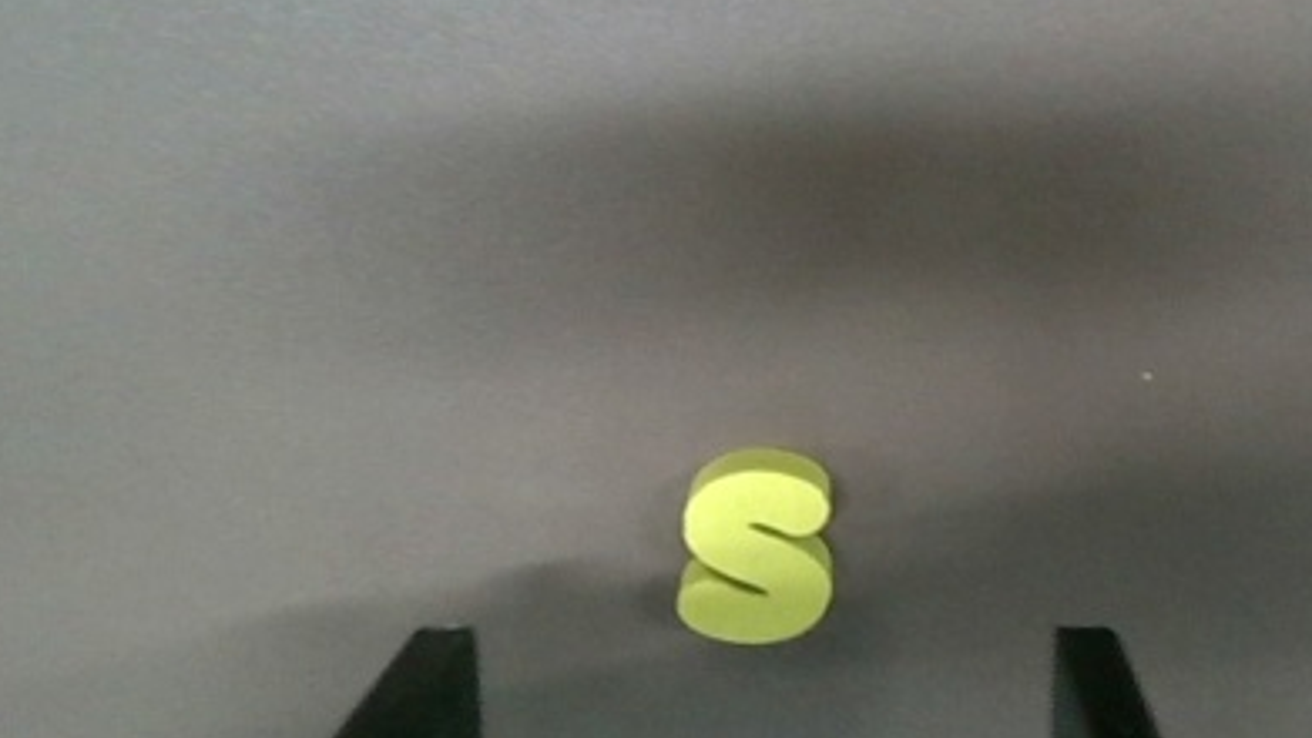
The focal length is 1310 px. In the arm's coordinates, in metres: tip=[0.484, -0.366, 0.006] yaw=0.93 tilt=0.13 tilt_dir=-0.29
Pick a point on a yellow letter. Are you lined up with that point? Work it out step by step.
Yellow letter: at (756, 585)
Where the gripper would land: (765, 643)
Offset right in the picture ≈ -0.001 m
Offset up in the picture ≈ 0.008 m
Picture right, in the arm's axes = (cos(yaw), sin(yaw)) = (cos(0.93), sin(0.93)) = (0.598, 0.802)
Picture up, in the arm's axes = (-sin(yaw), cos(yaw)) = (-0.802, 0.598)
Move = offset right · picture right + offset up · picture up = -0.001 · (0.598, 0.802) + 0.008 · (-0.802, 0.598) = (-0.007, 0.004) m
New position = tip + move = (0.484, -0.366) + (-0.007, 0.004) = (0.477, -0.362) m
Distance to move = √((-0.007)² + 0.004²) = 0.008 m
Lined up (within 0.02 m)? 0.008 < 0.02, so yes
